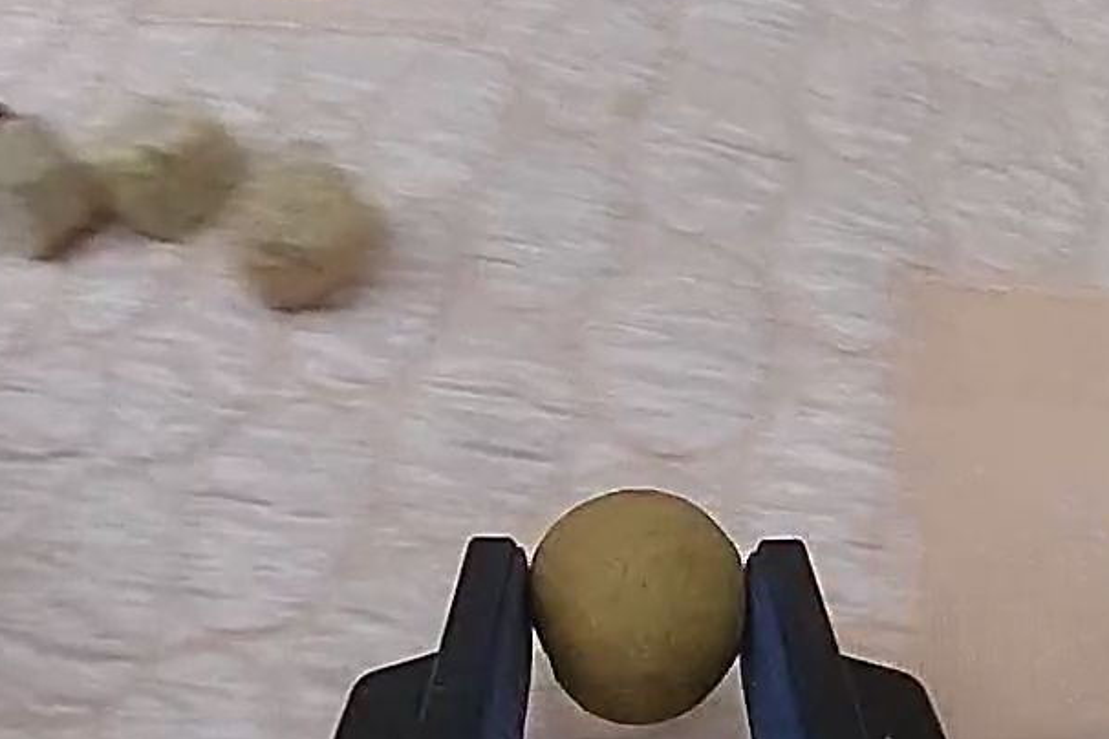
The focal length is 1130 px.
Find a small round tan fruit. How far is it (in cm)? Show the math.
Pixel: (637, 604)
Opposite edges: (637, 489), (637, 727)
Span in the image = 727 - 489 = 238 px
True span ≈ 2.5 cm
Distance from the camera = focal length * true span / span in the image = 1130 * 2.5 / 238 = 11.9 cm
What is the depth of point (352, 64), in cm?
25.0
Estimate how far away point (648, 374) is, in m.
0.182
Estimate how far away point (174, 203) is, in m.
0.214
